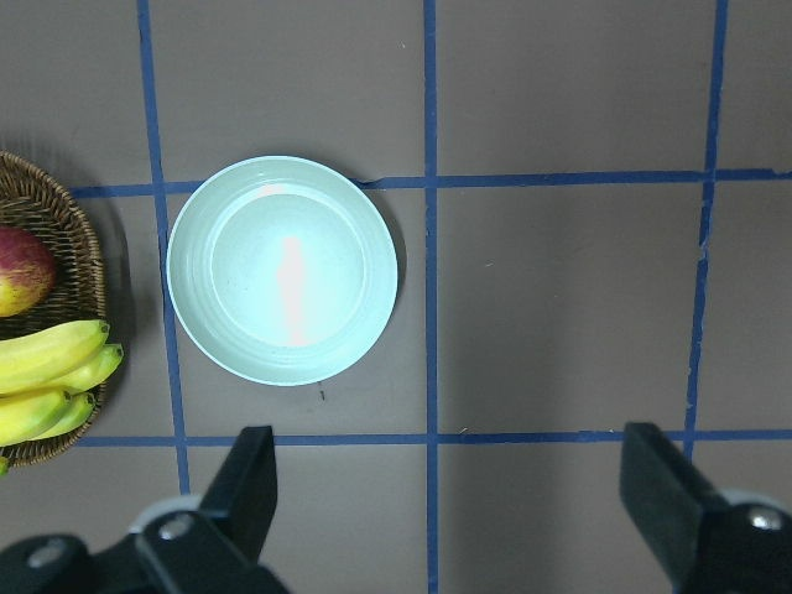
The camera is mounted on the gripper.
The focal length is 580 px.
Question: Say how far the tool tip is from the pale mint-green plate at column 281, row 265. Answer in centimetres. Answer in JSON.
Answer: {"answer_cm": 37.6}

